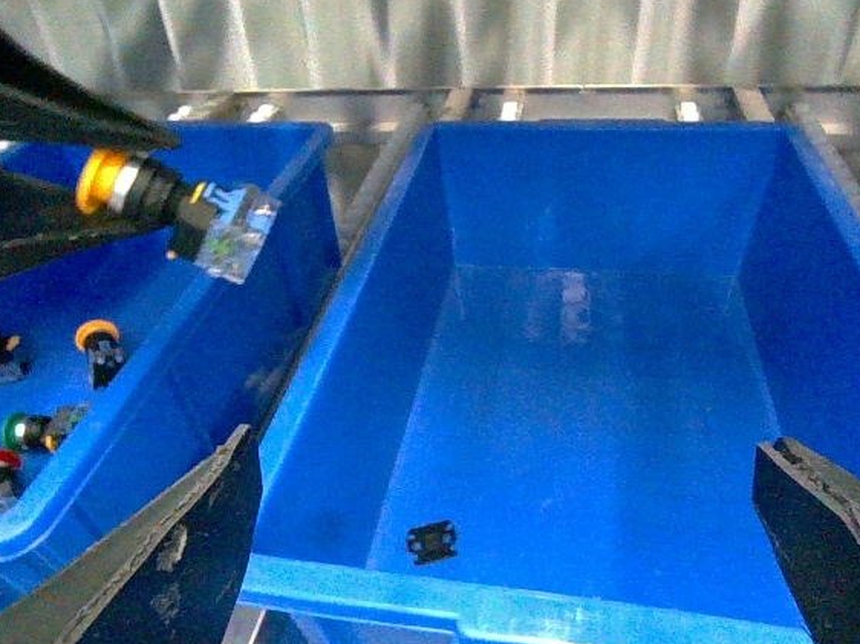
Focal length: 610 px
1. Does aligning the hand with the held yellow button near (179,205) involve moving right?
no
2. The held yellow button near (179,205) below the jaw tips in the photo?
no
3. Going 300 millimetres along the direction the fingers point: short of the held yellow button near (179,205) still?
no
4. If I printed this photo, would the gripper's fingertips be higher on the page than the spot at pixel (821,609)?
yes
